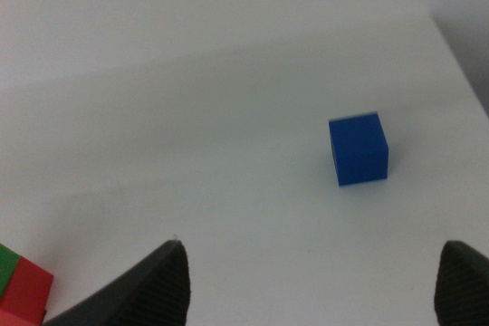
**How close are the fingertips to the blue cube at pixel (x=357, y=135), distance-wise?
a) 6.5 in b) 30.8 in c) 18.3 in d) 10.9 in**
d

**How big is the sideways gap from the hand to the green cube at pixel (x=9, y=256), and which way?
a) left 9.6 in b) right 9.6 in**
a

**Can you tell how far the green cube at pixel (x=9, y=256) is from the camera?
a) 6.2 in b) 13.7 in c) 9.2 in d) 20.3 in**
b

